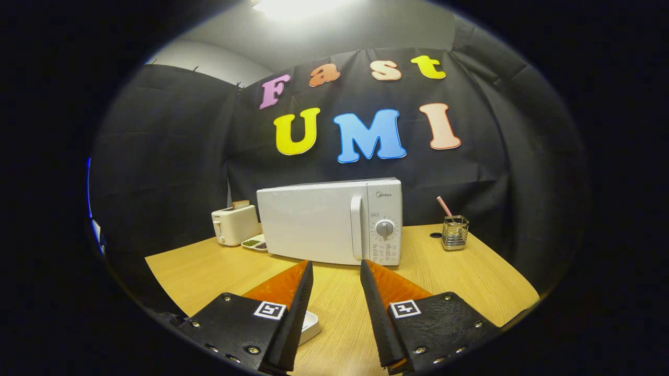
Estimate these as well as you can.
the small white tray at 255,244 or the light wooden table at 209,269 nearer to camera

light wooden table

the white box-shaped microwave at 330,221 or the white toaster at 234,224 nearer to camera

white box-shaped microwave

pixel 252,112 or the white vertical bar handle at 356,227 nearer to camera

white vertical bar handle at 356,227

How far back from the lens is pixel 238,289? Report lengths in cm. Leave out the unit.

29.0

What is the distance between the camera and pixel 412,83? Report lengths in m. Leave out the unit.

0.691

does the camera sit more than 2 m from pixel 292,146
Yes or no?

no

